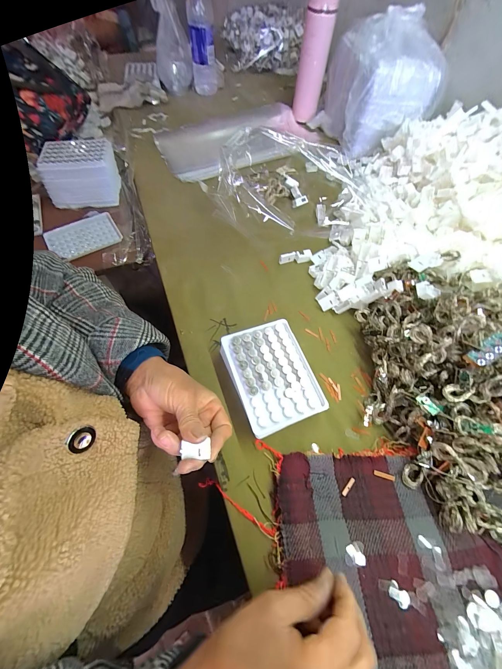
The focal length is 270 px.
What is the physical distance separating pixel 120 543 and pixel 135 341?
190 mm

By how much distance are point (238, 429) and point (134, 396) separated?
126mm

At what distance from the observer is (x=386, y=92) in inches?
20.29

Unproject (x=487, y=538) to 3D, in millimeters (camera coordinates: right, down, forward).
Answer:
(238, 205, 271)

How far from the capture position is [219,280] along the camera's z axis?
44.5cm

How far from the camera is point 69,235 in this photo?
53.6 cm

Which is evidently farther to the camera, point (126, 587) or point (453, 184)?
point (453, 184)

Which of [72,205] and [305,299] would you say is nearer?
[305,299]

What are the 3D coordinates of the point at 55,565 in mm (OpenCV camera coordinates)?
(-127, 150, 175)

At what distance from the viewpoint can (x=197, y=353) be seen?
1.242 ft

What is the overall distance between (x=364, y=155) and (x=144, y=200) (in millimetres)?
505

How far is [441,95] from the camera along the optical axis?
0.503 m

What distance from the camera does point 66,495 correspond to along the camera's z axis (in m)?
0.203

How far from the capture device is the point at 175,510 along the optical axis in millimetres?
356

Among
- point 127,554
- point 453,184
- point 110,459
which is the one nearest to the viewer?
point 110,459

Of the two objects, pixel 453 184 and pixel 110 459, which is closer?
pixel 110 459

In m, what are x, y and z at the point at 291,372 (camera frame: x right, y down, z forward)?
(0.050, 0.047, 0.332)

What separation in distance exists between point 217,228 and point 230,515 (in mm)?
438

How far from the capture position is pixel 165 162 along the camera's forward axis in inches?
24.23

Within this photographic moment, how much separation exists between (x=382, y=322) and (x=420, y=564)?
0.257m

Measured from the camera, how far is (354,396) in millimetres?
355

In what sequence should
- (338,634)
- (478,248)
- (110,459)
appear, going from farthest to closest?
(478,248)
(110,459)
(338,634)

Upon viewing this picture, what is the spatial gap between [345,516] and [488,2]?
817mm
